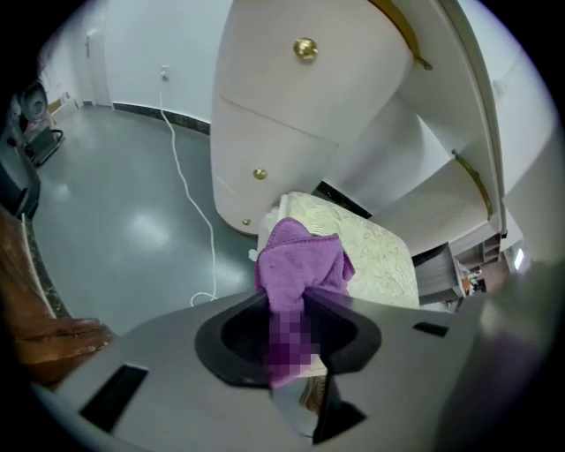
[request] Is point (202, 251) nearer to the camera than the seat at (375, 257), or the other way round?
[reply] The seat at (375, 257).
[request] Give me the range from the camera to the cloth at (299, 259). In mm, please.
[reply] Around 99 millimeters.
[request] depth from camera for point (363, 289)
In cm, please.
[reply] Around 15.4 centimeters.
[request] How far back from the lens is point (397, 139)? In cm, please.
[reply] Around 48.9 centimeters.
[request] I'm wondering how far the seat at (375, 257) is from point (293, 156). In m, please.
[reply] Around 0.233 meters.
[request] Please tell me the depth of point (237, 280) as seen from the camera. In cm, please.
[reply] Around 48.7 centimeters.
